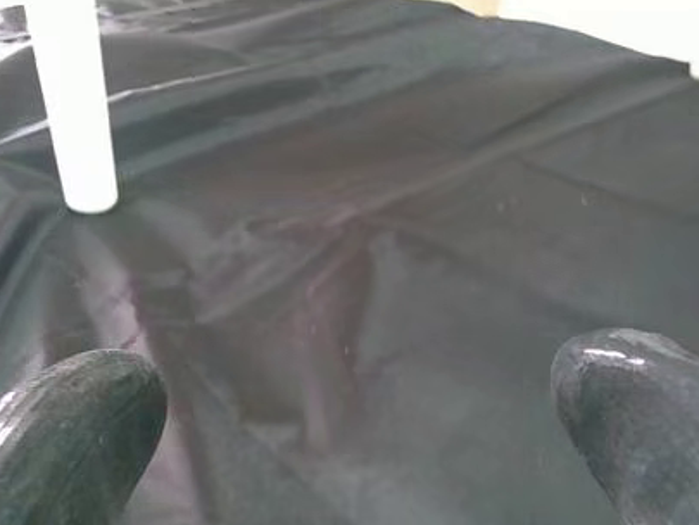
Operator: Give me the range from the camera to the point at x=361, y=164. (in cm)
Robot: around 36.2 cm
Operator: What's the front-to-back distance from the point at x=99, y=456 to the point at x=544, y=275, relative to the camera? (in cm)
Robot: around 21.4 cm
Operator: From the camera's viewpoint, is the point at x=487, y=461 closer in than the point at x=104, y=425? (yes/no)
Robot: no
